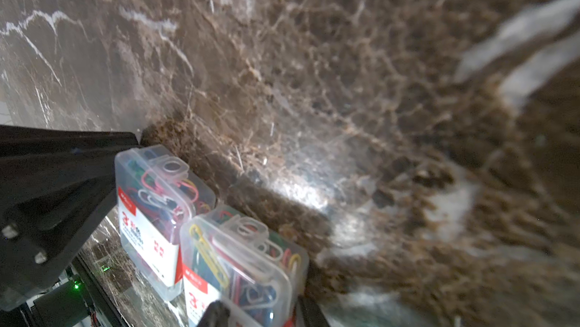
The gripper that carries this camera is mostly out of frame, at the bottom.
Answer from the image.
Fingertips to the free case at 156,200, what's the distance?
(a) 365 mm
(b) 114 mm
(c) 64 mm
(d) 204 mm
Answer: (c) 64 mm
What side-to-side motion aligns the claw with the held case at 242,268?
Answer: 7 mm left.
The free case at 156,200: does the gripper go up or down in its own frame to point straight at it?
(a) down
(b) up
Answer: (b) up
